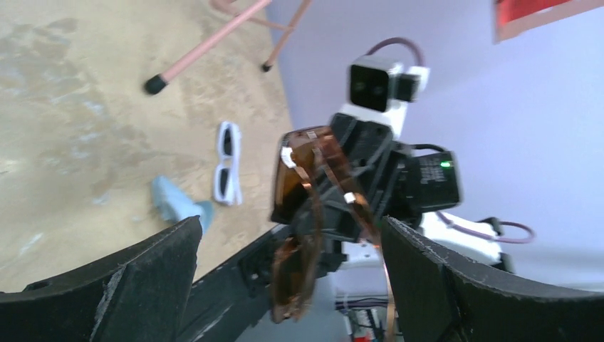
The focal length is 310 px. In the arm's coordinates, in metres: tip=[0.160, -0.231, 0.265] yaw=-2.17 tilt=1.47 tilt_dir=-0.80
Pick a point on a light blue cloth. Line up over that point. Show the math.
Light blue cloth: pixel (176, 206)
Going straight down, the gripper lands at: (7, 269)
Offset right in the image ~ 0.121 m
Offset up in the image ~ 0.094 m
Image right, in the arm's axes = (cos(yaw), sin(yaw)) = (cos(-2.17), sin(-2.17)) = (-0.564, -0.826)
Image up, in the arm's axes = (-sin(yaw), cos(yaw)) = (0.826, -0.564)
Move = offset right * image right + offset up * image up = 0.121 * (-0.564, -0.826) + 0.094 * (0.826, -0.564) = (0.009, -0.153) m
New position = tip + move = (0.160, -0.231) + (0.009, -0.153) = (0.169, -0.384) m
Length of the move = sqrt(0.009**2 + (-0.153)**2) = 0.153 m
Already lined up (within 0.02 m)? 0.153 >= 0.02, so no
